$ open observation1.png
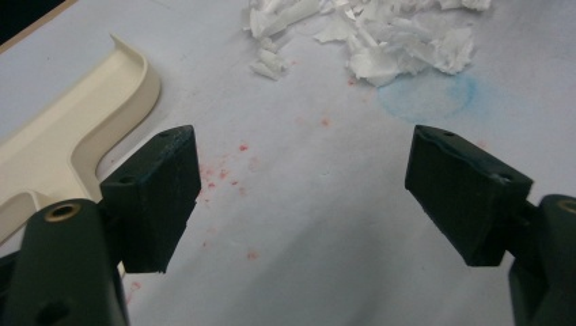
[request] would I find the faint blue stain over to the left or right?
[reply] Right
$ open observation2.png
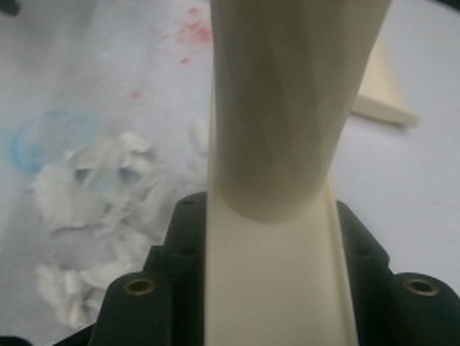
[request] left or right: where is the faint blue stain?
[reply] Left
